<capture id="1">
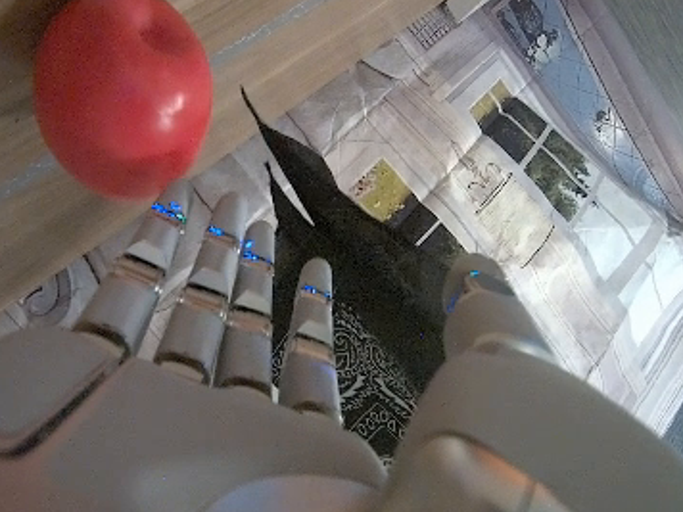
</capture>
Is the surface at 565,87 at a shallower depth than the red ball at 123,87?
no

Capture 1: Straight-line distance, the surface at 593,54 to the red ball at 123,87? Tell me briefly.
About 110.0 centimetres, straight-line.

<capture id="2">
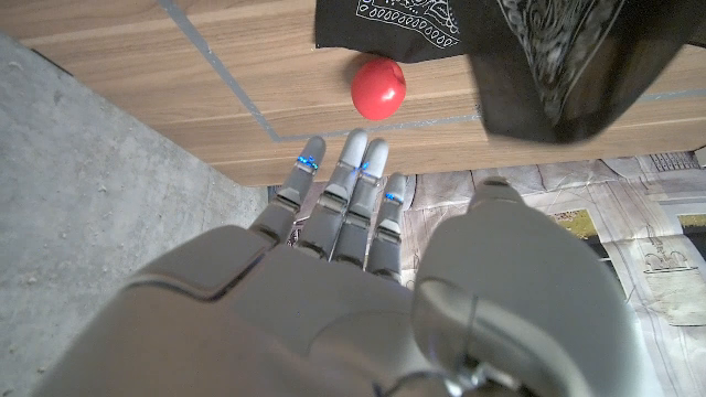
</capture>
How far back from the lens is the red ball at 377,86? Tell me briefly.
33.3 centimetres from the camera.

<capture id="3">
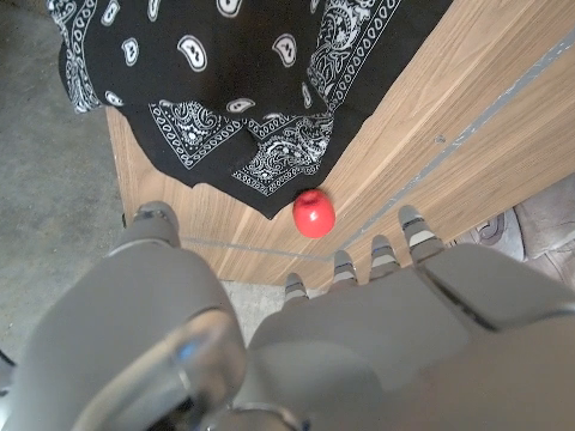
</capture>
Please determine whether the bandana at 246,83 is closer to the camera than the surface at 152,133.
yes

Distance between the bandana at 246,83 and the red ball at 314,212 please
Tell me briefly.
I get 27.6 centimetres.

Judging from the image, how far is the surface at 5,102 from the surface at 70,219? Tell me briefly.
My estimate is 41.8 centimetres.

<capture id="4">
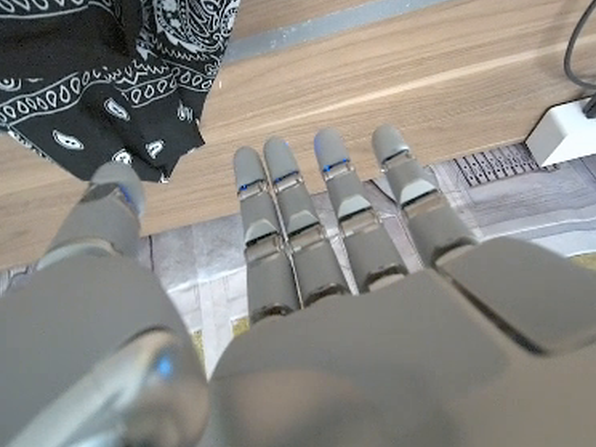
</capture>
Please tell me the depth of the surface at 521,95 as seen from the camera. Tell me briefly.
That's 45.0 centimetres.

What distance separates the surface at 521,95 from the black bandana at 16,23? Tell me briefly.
About 50.8 centimetres.

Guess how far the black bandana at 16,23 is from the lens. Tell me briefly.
Close to 19.5 centimetres.

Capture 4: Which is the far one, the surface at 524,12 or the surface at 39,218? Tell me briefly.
The surface at 39,218, by depth.

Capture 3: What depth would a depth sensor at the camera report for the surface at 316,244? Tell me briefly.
65.6 centimetres, roughly.

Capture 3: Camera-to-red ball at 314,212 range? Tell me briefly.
About 44.9 centimetres from the camera.

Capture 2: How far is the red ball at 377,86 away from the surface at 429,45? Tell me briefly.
The distance is about 8.3 centimetres.

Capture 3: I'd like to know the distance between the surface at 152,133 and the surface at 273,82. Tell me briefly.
They're about 19.5 centimetres apart.

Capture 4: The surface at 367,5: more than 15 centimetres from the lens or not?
yes

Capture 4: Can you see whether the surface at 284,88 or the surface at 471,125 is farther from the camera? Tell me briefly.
That would be the surface at 471,125.

